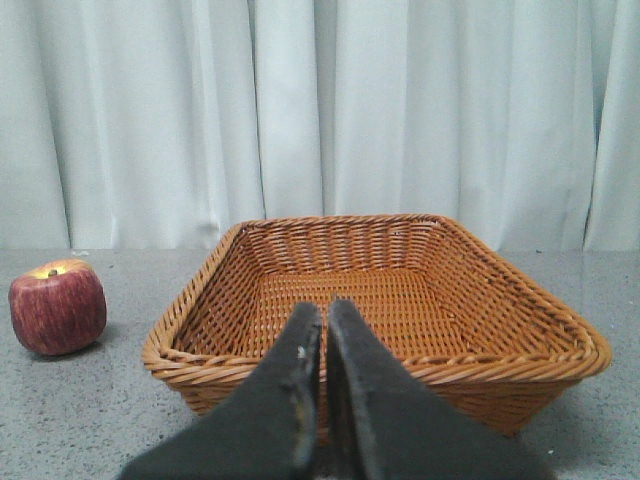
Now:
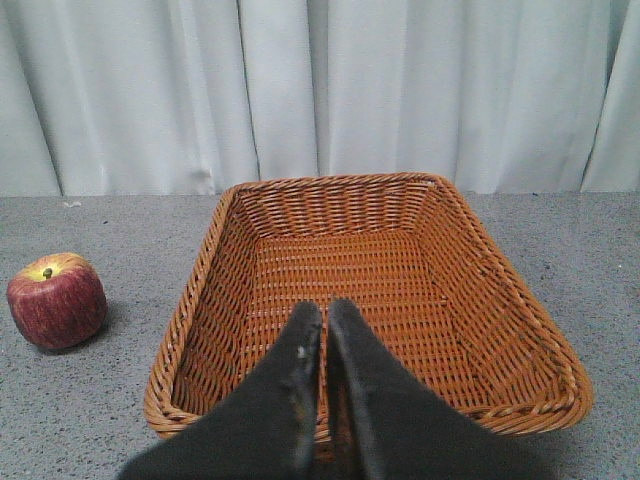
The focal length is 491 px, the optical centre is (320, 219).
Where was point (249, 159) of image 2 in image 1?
[257, 211]
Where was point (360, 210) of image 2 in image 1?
[365, 249]
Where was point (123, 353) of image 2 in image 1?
[118, 361]
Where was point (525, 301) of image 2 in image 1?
[534, 290]
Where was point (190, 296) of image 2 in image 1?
[194, 287]
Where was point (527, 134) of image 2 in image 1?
[525, 189]
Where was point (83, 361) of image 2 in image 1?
[76, 366]
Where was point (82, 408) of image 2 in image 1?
[70, 402]
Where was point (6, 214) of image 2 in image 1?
[14, 260]
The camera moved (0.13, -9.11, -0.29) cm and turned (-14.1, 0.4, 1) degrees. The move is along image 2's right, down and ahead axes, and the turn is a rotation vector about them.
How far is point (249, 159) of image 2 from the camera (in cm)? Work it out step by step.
Same point in image 1: (257, 211)
Lens distortion: small
Without the rotation = (257, 211) rotated by (14.1, -0.4, -1) degrees = (250, 88)
Parallax in y = 88 − 159 = -71 px
Pixels from centre = 88 − 219 = -131 px
Depth = (focal length × move down − pixels from centre × move ahead) / parallax = (491 × (-9.11) − (-131) × (-0.29)) / (-71) = (-4473.01 − 37.99) / (-71) = -4511 / (-71) = 63.5 cm
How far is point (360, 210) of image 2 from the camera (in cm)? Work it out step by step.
Same point in image 1: (365, 249)
Lens distortion: small
Without the rotation = (365, 249) rotated by (14.1, -0.4, -1) degrees = (362, 126)
Parallax in y = 126 − 210 = -84 px
Pixels from centre = 126 − 219 = -93 px
Depth = (focal length × move down − pixels from centre × move ahead) / parallax = (491 × (-9.11) − (-93) × (-0.29)) / (-84) = (-4473.01 − 26.97) / (-84) = -4499.98 / (-84) = 53.6 cm
